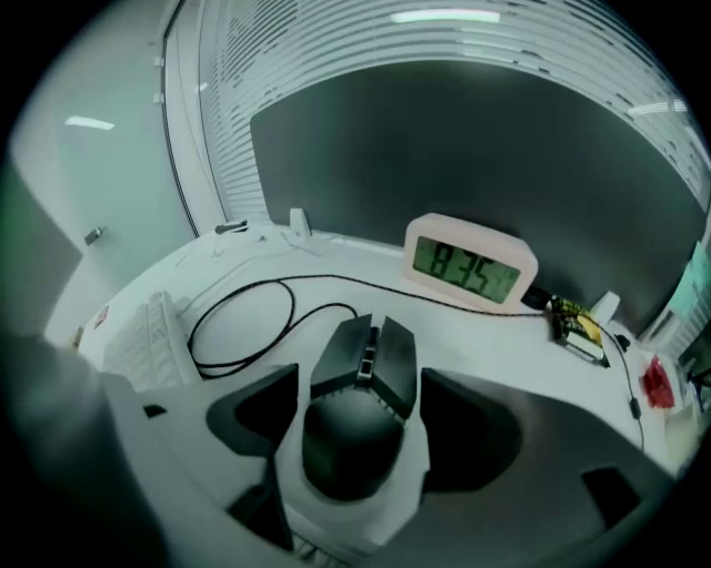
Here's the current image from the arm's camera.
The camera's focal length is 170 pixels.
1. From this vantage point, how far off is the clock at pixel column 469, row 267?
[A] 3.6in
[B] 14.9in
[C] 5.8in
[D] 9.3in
C
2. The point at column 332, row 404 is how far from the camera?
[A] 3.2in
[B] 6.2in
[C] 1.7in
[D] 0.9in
A
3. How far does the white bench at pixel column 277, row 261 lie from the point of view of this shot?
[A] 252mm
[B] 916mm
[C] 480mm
A
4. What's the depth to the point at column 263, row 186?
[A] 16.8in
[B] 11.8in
B
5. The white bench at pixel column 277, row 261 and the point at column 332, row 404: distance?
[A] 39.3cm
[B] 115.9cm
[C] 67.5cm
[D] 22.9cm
D
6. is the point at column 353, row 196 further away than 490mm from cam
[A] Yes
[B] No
B
